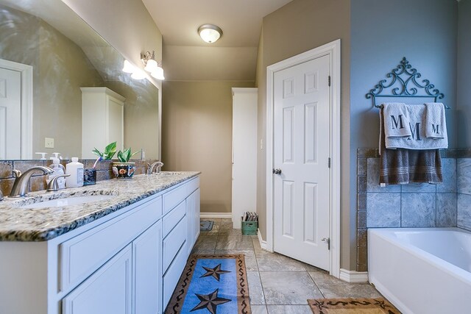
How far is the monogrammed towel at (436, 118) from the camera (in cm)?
151.1
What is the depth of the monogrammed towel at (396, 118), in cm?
150.0
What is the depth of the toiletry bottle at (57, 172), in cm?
107.7
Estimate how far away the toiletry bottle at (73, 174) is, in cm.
115.7
